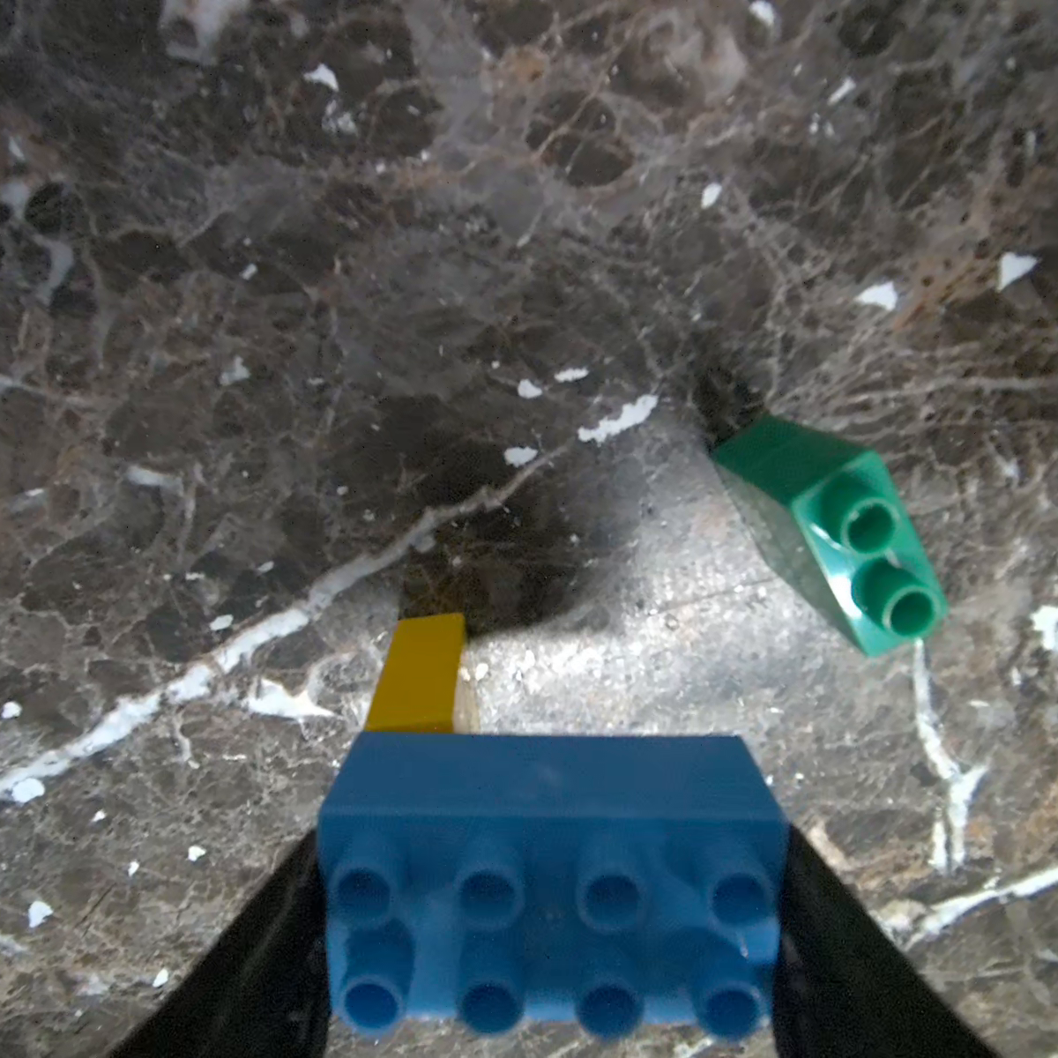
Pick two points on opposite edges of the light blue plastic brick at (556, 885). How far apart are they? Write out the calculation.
Physical span ≈ 5.8 cm
Opposite edges: (324, 882), (778, 889)
Span in the image = √((778 − 324)² + (889 − 882)²) = 454 px
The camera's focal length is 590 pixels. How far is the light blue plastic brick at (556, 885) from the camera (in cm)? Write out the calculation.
Depth = focal length × physical span / span in the image = 590 × 5.8 / 454 = 7.5 cm
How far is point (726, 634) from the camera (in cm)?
14.2
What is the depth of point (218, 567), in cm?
13.1
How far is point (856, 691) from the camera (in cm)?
14.8
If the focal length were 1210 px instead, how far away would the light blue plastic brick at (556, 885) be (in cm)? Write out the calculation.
Depth = focal length × physical span / span in the image = 1210 × 5.8 / 454 = 15.5 cm
